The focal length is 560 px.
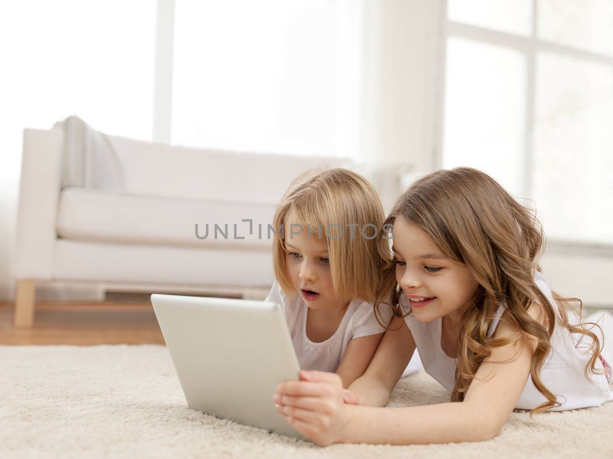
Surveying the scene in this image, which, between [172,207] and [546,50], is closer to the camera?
[172,207]

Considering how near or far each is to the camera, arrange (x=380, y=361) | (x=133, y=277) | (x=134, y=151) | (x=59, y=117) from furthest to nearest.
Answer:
(x=59, y=117)
(x=134, y=151)
(x=133, y=277)
(x=380, y=361)

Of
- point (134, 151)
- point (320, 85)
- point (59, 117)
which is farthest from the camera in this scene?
point (320, 85)

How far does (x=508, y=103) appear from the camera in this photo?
3693 millimetres

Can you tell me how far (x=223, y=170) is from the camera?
2.47 m

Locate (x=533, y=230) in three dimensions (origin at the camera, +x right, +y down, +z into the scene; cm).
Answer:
(33, 0, 83)

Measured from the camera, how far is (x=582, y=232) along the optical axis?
3.70 metres

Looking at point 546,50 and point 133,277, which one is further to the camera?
point 546,50

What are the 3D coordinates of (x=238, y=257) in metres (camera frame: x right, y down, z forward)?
(-0.23, 0.09, 1.87)

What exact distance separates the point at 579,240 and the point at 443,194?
3.05 metres

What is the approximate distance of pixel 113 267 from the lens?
5.71ft

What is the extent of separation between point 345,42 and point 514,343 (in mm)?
2934

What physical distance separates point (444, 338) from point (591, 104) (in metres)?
3.50

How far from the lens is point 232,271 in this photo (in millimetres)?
1865

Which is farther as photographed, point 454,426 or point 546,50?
point 546,50

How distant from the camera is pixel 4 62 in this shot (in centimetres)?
268

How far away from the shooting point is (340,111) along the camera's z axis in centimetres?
337

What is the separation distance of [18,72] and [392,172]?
1915mm

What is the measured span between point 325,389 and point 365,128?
2.86 metres

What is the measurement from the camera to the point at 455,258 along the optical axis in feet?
2.47

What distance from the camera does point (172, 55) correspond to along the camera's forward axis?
3.11 m

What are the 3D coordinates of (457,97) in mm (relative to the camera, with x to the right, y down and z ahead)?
(969, -845, 3600)

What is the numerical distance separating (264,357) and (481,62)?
350 centimetres
